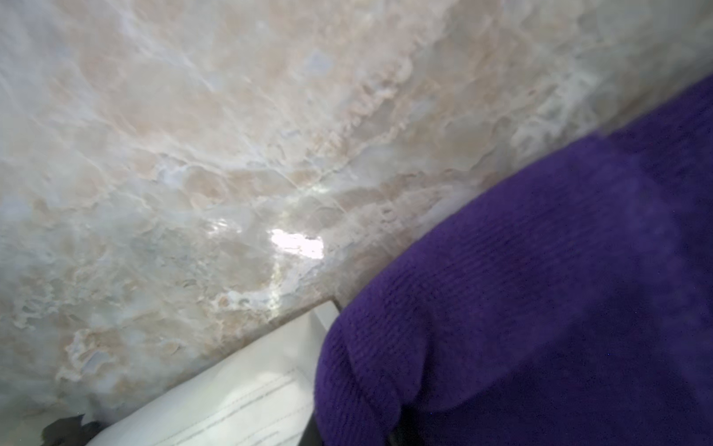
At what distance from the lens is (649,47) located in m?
0.062

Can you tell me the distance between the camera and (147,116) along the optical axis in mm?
85

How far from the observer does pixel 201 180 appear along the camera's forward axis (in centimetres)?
8.9

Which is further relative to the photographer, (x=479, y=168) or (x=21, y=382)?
(x=21, y=382)

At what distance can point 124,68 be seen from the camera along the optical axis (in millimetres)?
81

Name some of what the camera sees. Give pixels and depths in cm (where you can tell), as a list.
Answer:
- cloth (555, 318)
- tube (196, 434): 10.8 cm

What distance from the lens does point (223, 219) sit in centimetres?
9.3

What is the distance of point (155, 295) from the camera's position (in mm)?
108

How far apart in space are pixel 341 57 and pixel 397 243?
0.153 ft

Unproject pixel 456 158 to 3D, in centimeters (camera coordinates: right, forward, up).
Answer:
(2.5, 7.6, 1.5)

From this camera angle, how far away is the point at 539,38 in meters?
0.064

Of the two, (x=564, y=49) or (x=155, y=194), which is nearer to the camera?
(x=564, y=49)

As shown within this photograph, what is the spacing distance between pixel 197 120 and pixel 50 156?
0.050m

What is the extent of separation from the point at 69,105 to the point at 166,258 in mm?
46

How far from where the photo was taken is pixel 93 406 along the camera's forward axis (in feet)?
0.450

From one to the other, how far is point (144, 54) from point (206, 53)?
1.7 cm

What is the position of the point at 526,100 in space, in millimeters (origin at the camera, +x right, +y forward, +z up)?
(39, 69, 26)

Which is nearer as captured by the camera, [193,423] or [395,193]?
[395,193]
